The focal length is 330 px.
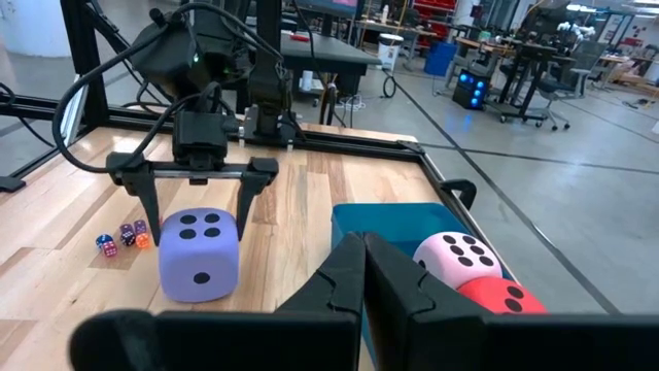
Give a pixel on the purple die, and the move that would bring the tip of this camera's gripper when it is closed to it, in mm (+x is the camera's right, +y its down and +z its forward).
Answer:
[199,253], offset (-144, 49, 231)

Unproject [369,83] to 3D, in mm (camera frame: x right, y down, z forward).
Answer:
(584, -1522, 4965)

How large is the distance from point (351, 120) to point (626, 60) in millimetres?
4376

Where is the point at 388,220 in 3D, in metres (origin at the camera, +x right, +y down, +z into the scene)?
(0.090, 0.051, 0.511)

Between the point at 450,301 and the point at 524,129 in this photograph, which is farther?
the point at 524,129

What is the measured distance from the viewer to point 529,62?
4074 millimetres

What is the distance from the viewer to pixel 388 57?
5193 millimetres

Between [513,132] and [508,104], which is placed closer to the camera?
[513,132]

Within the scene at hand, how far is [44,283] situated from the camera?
1.202 feet

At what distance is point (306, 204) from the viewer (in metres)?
0.583

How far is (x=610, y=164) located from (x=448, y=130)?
173.1cm

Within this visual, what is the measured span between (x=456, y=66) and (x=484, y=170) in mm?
3175

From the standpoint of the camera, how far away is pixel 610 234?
231.4 centimetres

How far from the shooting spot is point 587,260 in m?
2.012

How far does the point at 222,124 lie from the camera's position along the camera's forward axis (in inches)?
13.69

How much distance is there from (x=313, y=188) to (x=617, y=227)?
2.788 m

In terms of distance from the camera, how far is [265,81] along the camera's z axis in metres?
0.666

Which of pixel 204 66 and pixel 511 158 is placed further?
pixel 511 158
